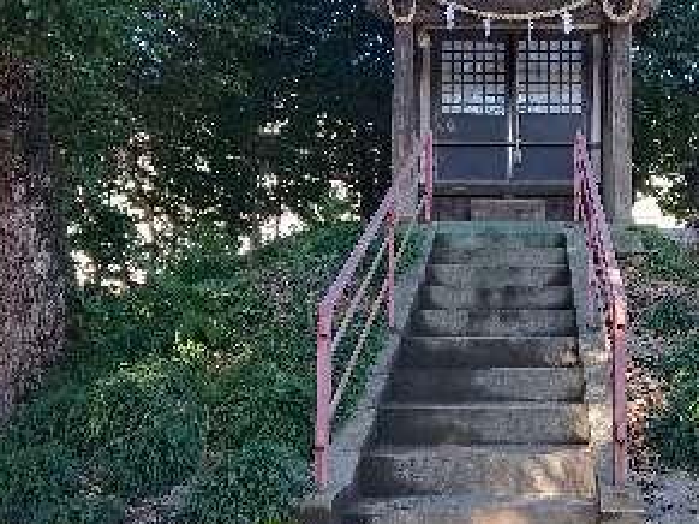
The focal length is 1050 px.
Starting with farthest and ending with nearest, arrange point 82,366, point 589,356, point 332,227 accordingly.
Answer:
point 332,227 > point 82,366 > point 589,356

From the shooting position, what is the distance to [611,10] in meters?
11.8

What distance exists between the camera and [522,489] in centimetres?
626

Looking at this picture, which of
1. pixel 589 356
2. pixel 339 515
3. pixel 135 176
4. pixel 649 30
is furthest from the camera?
pixel 135 176

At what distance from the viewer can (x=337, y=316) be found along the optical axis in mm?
8724

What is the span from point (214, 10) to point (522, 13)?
4428 millimetres

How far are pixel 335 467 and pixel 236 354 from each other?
2561 mm

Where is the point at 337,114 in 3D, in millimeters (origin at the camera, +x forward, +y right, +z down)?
(17572, -181, -2464)

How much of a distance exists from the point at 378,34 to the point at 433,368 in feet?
34.6

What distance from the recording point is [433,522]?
596 cm

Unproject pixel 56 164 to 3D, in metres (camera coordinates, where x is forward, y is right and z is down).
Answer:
(10.00, -2.62, -0.89)

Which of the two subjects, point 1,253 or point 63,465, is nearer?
point 63,465

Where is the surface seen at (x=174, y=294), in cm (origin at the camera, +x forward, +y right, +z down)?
(989, -156, 29)

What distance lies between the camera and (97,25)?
7323mm

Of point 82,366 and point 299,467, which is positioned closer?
point 299,467

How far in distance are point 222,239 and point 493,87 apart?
4412mm

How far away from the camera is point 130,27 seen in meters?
10.9

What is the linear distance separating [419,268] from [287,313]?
118 centimetres

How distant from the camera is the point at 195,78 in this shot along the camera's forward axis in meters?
14.9

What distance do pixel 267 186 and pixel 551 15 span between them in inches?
325

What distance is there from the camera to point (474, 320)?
8.20 meters

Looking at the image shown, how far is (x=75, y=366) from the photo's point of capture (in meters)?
9.11

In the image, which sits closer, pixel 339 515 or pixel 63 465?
pixel 339 515
